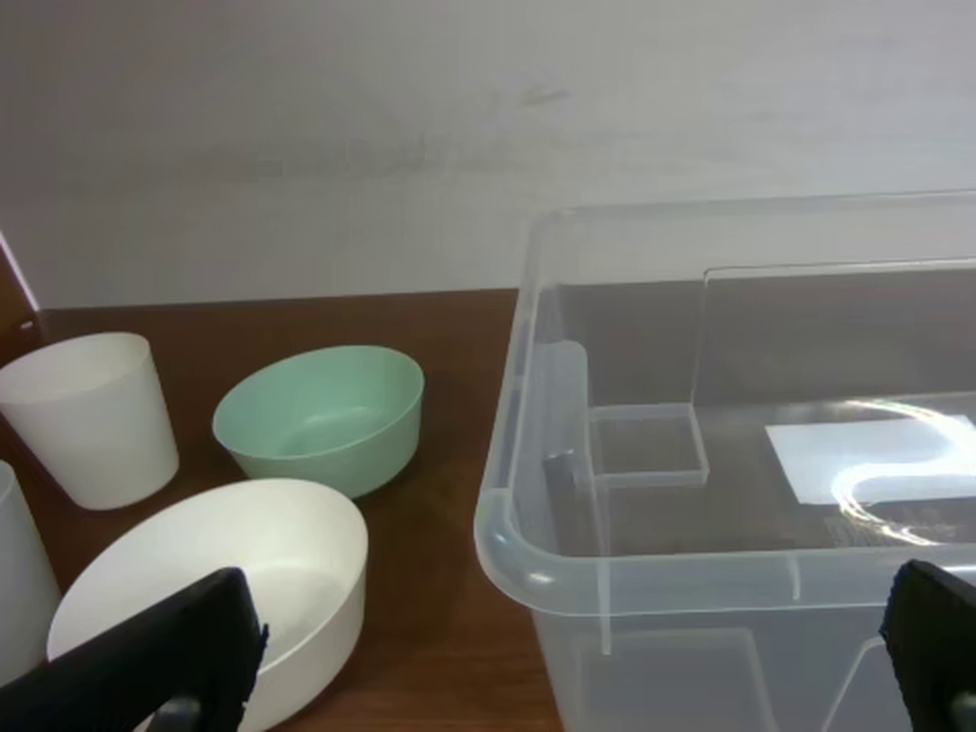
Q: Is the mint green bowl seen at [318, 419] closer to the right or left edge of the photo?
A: left
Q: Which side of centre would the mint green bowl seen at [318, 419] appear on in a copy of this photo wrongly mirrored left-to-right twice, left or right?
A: left
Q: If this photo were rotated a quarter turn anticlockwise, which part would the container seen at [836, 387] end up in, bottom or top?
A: top
